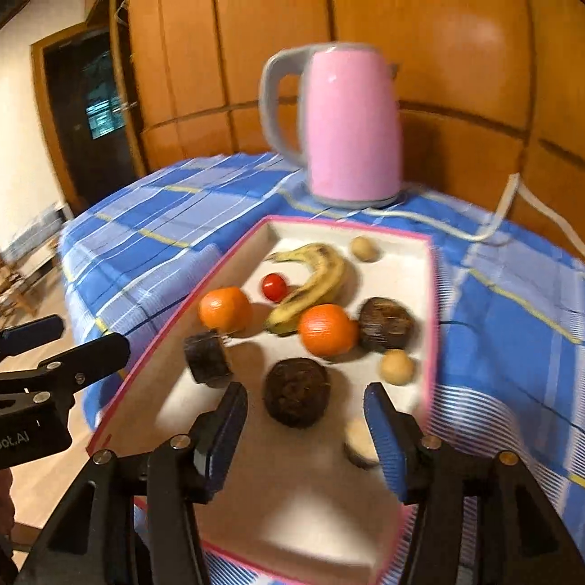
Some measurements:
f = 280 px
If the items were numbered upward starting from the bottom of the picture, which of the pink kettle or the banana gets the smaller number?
the banana
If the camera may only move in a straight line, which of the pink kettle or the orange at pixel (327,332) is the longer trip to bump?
the pink kettle
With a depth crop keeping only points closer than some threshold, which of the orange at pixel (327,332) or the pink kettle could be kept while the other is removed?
the orange
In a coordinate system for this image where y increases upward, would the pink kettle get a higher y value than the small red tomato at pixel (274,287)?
yes
